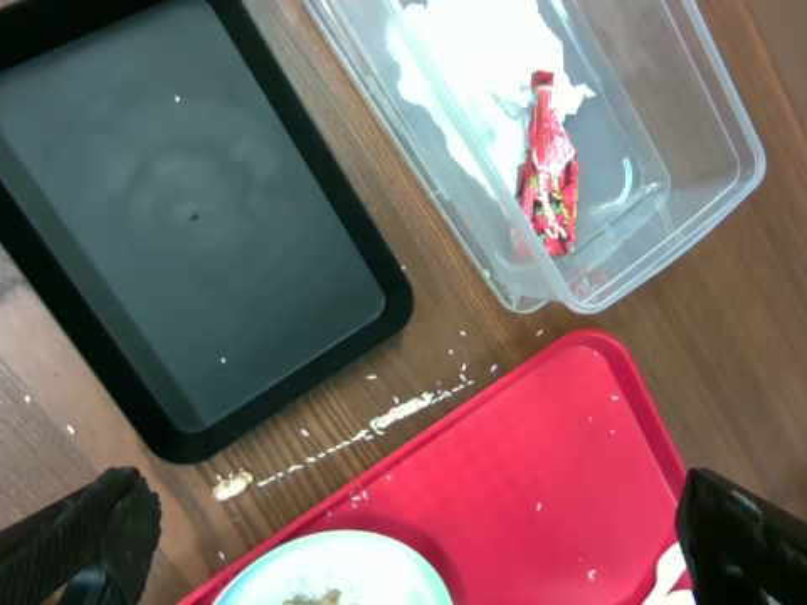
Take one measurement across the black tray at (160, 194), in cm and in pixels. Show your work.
True size ≈ 20.2 cm
Edge pixels: (26, 273), (295, 95)
Size in pixels = √((295 - 26)² + (273 - 95)²) = 323 px
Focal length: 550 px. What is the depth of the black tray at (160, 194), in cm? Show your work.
Distance from the camera = focal length · true size / size in pixels = 550 · 20.2 / 323 = 34.4 cm
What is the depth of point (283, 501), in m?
0.378
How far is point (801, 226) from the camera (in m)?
0.518
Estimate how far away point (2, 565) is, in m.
0.062
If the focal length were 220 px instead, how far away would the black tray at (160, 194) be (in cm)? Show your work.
Distance from the camera = focal length · true size / size in pixels = 220 · 20.2 / 323 = 13.8 cm
